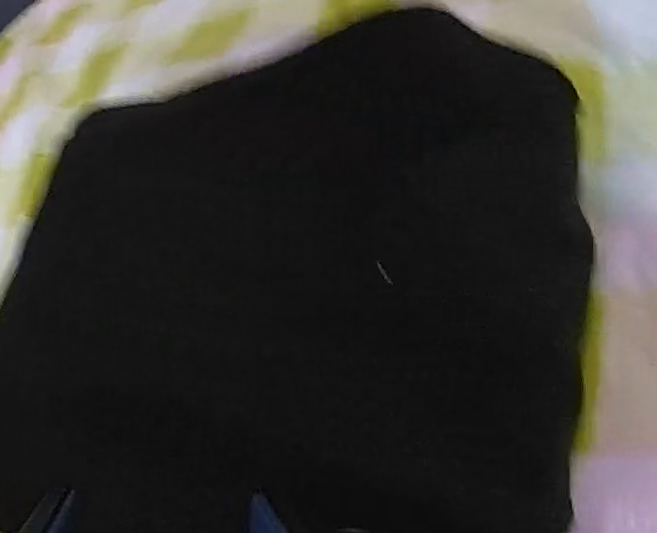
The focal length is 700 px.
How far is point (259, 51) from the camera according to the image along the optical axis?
1.297 feet

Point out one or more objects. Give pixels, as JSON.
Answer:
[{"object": "pants", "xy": [291, 291]}]

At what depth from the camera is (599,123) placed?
0.841 ft

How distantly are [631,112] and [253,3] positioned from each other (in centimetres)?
27.2

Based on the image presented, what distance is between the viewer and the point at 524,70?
9.30 inches

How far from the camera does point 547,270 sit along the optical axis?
0.665 ft

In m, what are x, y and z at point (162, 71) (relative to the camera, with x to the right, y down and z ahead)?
(-0.103, -0.129, 0.436)

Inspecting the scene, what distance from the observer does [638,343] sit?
200mm

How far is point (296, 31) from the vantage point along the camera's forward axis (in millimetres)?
391

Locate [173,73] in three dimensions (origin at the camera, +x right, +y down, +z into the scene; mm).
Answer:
(-94, -124, 428)

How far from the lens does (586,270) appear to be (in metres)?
0.213

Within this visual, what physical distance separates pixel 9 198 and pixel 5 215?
0.056ft

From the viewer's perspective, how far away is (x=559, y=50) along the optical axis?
0.286 m
